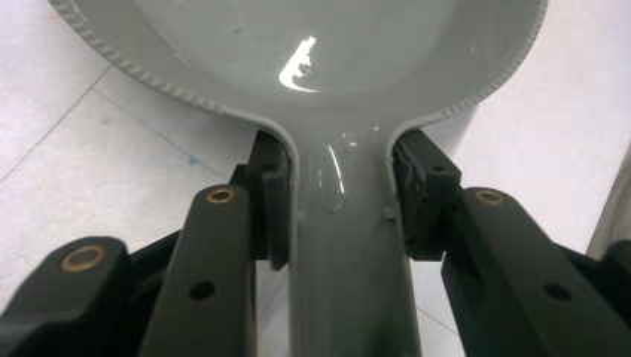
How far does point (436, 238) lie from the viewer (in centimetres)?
8.2

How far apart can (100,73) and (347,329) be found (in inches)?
4.58

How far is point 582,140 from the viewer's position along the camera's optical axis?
0.15m

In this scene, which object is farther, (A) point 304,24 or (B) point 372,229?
(A) point 304,24

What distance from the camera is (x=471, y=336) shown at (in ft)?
0.22

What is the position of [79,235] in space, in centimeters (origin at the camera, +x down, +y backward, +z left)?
(1.9, -10.4, 7.6)

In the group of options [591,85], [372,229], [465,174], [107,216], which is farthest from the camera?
[591,85]

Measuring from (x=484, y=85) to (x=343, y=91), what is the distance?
0.05 meters

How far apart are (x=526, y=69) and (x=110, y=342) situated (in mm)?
184

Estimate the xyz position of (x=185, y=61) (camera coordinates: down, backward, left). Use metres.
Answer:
(-0.039, -0.107, 0.043)

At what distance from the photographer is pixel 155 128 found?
0.11 m

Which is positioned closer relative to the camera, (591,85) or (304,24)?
(304,24)

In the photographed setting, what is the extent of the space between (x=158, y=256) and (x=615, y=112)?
209 millimetres

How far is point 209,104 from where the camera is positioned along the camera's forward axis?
85 mm

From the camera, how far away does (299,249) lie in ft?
0.27

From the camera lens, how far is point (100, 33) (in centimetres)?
8.2

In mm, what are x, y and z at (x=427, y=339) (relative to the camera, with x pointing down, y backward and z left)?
(61, -120, -43)

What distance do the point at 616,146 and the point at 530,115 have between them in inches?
1.95

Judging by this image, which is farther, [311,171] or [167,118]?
[167,118]

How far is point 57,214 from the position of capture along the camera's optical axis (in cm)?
10.4

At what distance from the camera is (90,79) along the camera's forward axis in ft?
0.37

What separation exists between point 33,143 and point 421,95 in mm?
130

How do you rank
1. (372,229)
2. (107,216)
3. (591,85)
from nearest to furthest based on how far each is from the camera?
(372,229), (107,216), (591,85)
